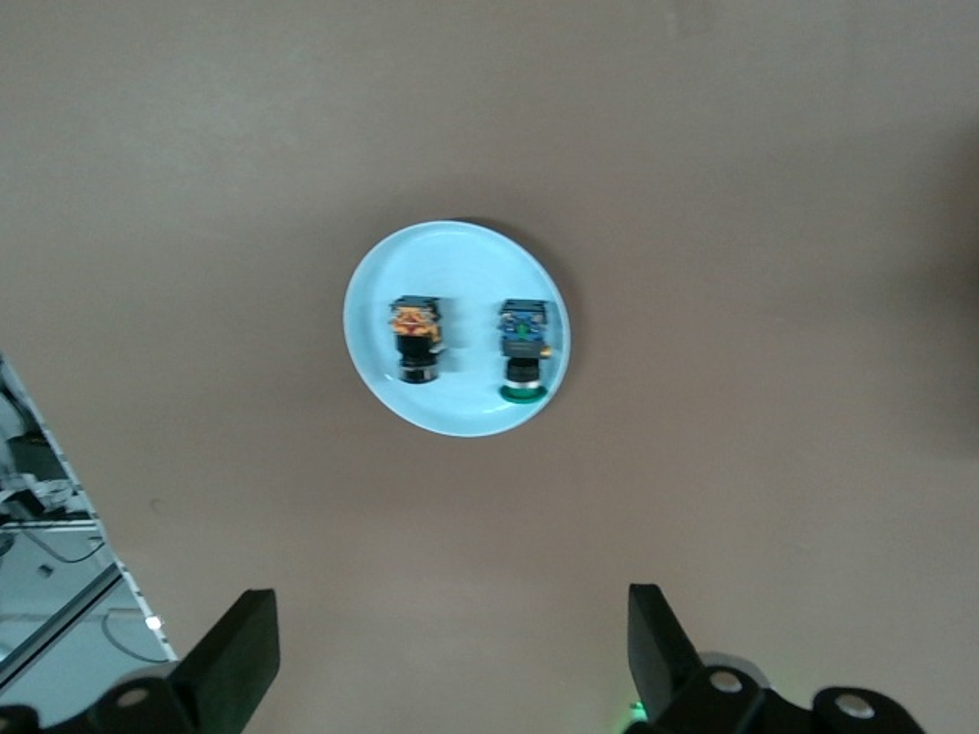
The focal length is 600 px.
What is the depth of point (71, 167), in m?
0.500
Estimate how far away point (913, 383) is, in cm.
43.5
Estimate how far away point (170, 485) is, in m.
0.636
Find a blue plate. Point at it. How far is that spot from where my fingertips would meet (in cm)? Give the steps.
Where the fingertips would meet: pixel (457, 597), depth ≈ 16.4 cm
Blue plate: pixel (456, 331), depth ≈ 49.1 cm
Ahead = object depth − fingertip depth = 49.1 − 16.4 = 32.7 cm
Right of the fingertips ≈ -2.1 cm
Down from the fingertips ≈ -9.7 cm
Distance = √(ahead² + right² + down²) = √(32.7² + (-2.1)² + (-9.7)²) = 34.2 cm
